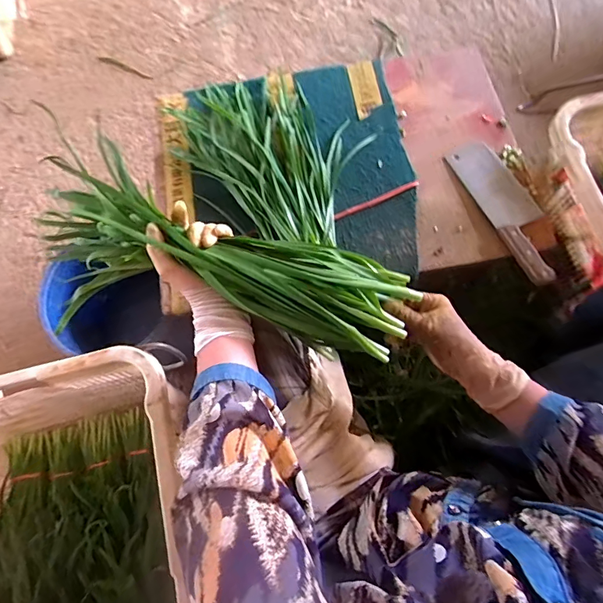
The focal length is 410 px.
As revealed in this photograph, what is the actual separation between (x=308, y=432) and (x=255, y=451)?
0.14 metres

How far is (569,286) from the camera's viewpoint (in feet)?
2.68

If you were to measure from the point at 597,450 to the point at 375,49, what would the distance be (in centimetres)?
139.0

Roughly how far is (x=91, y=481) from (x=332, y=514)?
513mm

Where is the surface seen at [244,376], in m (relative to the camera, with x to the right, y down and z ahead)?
(-0.057, 0.075, 0.406)

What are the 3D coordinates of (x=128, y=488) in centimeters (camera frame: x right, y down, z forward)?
(-31.9, 34.5, 75.4)

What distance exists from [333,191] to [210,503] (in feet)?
1.95

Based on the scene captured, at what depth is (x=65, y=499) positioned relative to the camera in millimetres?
728

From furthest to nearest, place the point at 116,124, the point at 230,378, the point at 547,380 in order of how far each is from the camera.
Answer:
the point at 116,124
the point at 547,380
the point at 230,378

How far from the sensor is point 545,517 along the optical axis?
0.996ft

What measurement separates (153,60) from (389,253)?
117.3 cm

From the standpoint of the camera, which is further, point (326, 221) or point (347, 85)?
point (347, 85)

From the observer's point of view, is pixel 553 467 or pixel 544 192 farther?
pixel 544 192

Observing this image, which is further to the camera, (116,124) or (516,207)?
(116,124)

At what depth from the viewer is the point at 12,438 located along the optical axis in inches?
33.97

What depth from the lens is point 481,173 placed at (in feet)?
2.58

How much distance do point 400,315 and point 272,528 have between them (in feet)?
0.90

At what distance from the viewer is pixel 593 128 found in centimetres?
84.3

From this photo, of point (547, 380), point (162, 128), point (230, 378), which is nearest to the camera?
point (230, 378)

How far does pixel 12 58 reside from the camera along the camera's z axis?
1453 millimetres

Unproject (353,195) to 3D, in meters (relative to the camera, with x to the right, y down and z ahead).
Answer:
(0.097, -0.198, 0.763)

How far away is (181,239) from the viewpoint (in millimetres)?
444

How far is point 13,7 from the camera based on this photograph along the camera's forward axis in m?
1.38
